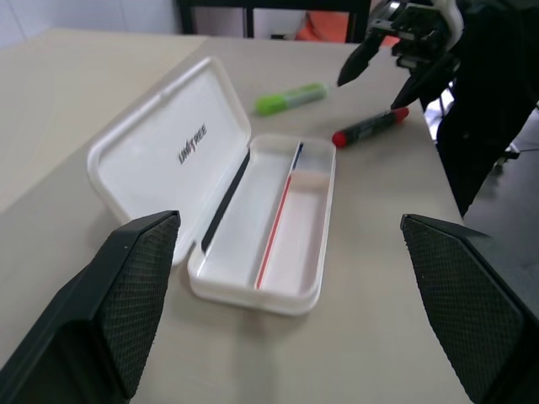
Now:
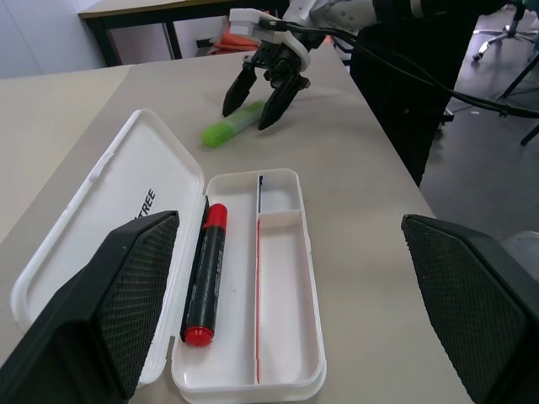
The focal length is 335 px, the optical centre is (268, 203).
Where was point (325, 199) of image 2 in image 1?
[355, 173]
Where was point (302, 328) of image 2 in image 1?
[306, 265]
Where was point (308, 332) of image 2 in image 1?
[310, 269]
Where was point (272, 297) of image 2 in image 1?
[286, 237]
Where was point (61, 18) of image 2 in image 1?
out of view
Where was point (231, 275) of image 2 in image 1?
[255, 214]
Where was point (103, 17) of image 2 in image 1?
out of view
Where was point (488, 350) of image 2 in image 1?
on the gripper
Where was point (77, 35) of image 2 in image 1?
[166, 5]
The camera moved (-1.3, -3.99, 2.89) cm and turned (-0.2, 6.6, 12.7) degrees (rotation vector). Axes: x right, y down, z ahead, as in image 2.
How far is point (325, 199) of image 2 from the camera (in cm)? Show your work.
Match in image 1: (355, 173)
Lens distortion: small
Corrected for the turn = (355, 173) rotated by (0.2, -6.6, -12.7) degrees = (307, 159)
Disparity in y = 159 - 199 = -40 px
Pixels from centre = 159 - 203 = -44 px
Depth = (focal length · move down - pixels from centre · move ahead) / disparity = (335 · (-3.99) - (-44) · 2.89) / (-40) = (-1336.65 - (-127.16)) / (-40) = -1209.49 / (-40) = 30.2 cm
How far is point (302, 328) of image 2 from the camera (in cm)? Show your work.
Match in image 1: (306, 265)
Lens distortion: small
Corrected for the turn = (306, 265) rotated by (0.2, -6.6, -12.7) degrees = (280, 258)
Disparity in y = 258 - 328 = -70 px
Pixels from centre = 258 - 203 = 55 px
Depth = (focal length · move down - pixels from centre · move ahead) / disparity = (335 · (-3.99) - 55 · 2.89) / (-70) = (-1336.65 - 158.95) / (-70) = -1495.6 / (-70) = 21.4 cm
